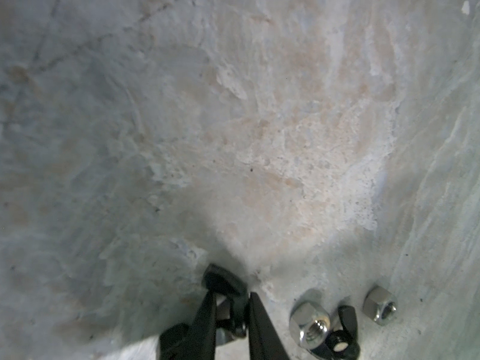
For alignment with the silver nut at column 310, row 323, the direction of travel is right.
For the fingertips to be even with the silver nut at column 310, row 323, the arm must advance 6 mm.
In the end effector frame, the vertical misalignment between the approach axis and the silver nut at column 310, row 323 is 26 mm down.
